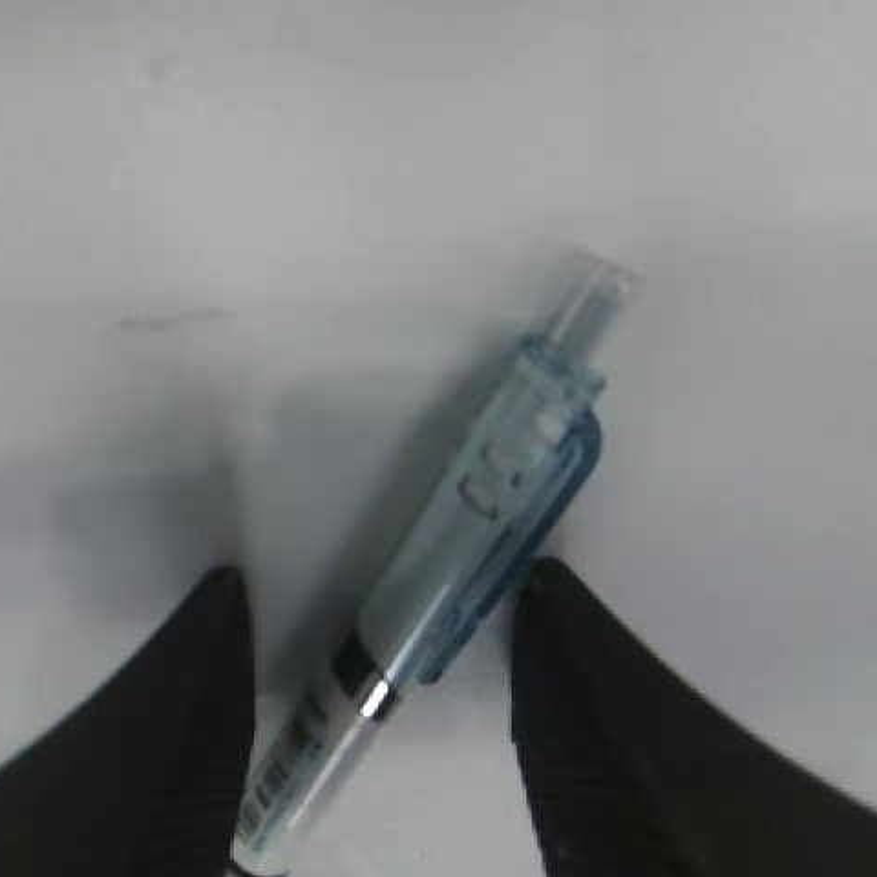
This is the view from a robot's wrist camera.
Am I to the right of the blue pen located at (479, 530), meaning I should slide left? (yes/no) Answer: No
